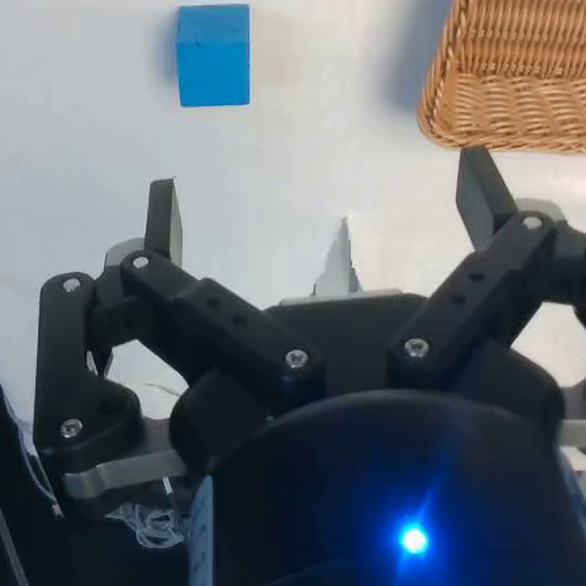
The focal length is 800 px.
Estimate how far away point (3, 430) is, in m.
1.191
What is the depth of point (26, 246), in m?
0.733
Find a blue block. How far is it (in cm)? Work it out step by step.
Position in the image: (214, 54)
Endpoints: (212, 5), (212, 107)
Apparent size = 107 − 5 = 102 px
True size ≈ 6.8 cm
Distance = focal length × true size ÷ apparent size = 800 × 6.8 ÷ 102 = 53.3 cm
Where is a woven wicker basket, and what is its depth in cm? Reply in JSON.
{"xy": [532, 54], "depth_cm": 56.8}
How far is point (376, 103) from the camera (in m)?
0.611
